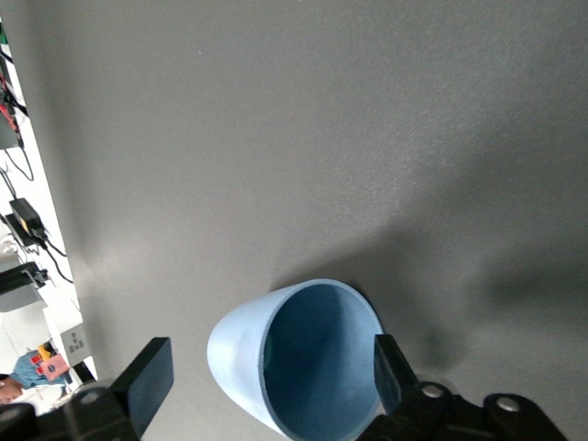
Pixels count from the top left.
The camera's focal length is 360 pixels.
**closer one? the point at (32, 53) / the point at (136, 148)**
The point at (136, 148), I think.

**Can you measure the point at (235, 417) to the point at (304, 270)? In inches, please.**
That's roughly 10.7 in.

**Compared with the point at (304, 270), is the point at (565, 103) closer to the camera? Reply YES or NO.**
YES

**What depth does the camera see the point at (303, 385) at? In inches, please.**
I'd say 8.9 in.

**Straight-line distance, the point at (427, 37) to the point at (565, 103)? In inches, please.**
I'd say 2.0 in.

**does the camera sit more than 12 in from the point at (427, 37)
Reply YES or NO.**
NO

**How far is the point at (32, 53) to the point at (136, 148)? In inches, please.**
Somewhere around 9.5 in.

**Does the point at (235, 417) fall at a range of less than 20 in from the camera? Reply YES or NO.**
YES

